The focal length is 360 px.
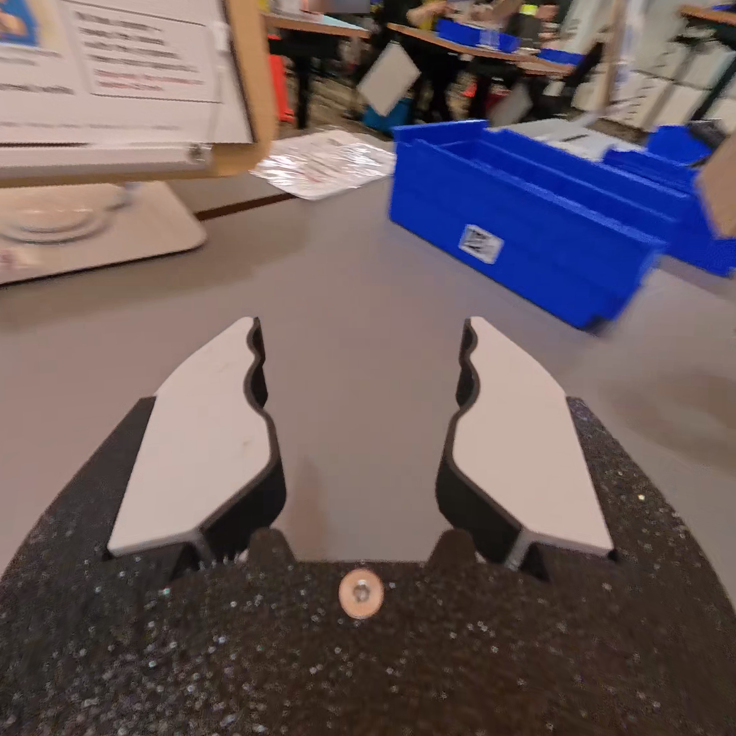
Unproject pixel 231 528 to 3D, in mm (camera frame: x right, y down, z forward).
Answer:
(-25, 28, 67)

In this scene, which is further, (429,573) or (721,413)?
(721,413)

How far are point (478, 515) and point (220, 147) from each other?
1.009 ft

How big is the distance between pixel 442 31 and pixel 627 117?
3574mm

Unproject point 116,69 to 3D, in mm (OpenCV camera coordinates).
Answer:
(-159, -190, 213)

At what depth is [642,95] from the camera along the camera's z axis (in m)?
4.01

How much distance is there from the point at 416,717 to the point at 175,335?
27.5 cm

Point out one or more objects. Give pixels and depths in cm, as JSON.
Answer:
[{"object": "white stand", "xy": [145, 222], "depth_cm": 34.4}, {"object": "table", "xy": [352, 266], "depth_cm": 36.9}]

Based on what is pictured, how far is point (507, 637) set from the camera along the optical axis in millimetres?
47

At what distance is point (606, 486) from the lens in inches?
2.73

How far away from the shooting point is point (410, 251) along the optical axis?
1.356ft

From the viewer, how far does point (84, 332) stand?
250 millimetres

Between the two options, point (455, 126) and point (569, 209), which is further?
point (455, 126)

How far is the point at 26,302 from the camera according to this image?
0.26 m

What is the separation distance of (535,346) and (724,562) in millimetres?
186

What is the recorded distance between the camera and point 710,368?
369 mm

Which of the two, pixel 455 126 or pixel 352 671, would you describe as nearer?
pixel 352 671

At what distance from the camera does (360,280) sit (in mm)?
355
